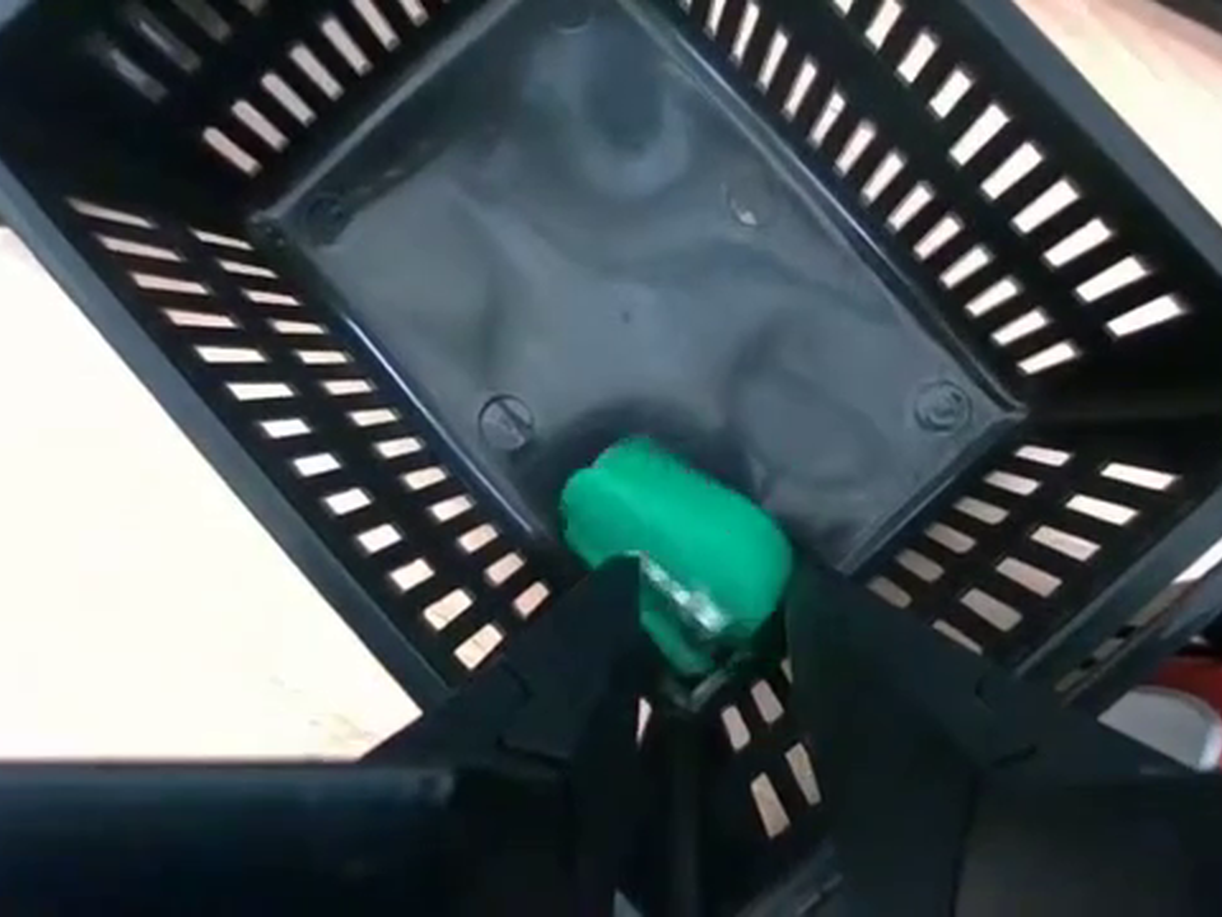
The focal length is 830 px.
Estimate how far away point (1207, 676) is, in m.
0.118
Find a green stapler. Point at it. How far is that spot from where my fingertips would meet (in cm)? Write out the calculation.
Where the fingertips would meet: pixel (724, 599), depth ≈ 10.9 cm
Green stapler: pixel (675, 533), depth ≈ 12.7 cm
Forward = object depth - fingertip depth = 12.7 - 10.9 = 1.8 cm
Right of the fingertips ≈ -0.6 cm
Down from the fingertips ≈ -0.7 cm
Distance = sqrt(forward^2 + right^2 + down^2) = sqrt(1.8^2 + (-0.6)^2 + (-0.7)^2) = 2.0 cm
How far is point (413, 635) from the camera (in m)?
0.105
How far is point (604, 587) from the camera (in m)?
0.094
